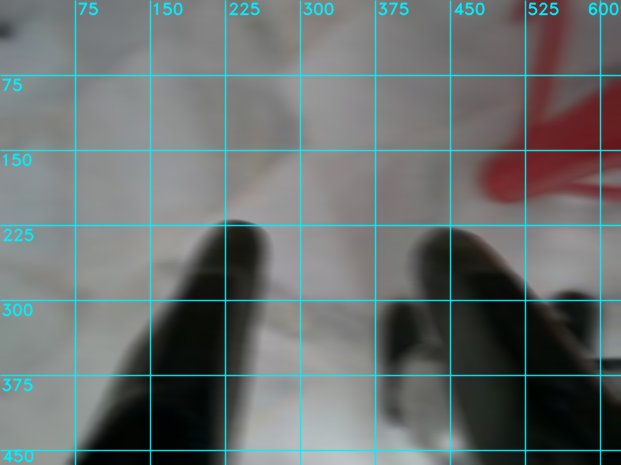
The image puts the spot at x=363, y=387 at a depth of 24.8 in.
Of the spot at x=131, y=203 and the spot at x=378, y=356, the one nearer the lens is the spot at x=378, y=356.
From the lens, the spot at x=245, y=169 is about 26.8 in away.
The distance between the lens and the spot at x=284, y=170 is 26.1 in.
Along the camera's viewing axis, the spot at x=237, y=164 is 27.1 in out.
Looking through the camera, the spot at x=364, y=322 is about 25.0 in away.
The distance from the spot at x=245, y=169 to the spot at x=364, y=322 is 12.9 in.
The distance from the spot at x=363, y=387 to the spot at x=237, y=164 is 17.0 in.
